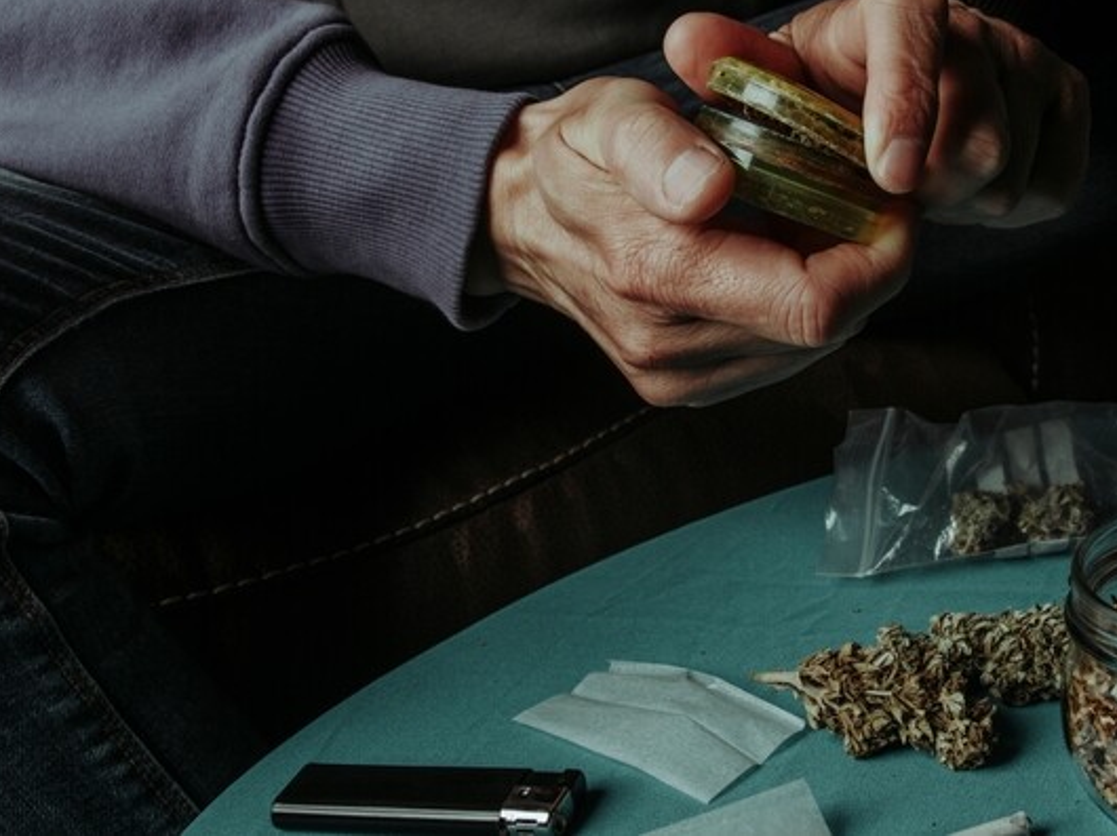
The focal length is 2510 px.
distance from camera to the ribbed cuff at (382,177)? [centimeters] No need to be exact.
74 centimeters

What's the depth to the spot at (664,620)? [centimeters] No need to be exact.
70 centimeters

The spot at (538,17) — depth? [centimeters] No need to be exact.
92 centimeters

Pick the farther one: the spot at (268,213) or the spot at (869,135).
The spot at (268,213)

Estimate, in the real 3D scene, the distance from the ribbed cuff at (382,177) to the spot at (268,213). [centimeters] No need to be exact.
4 centimeters

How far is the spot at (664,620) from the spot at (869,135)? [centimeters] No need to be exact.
15 centimeters

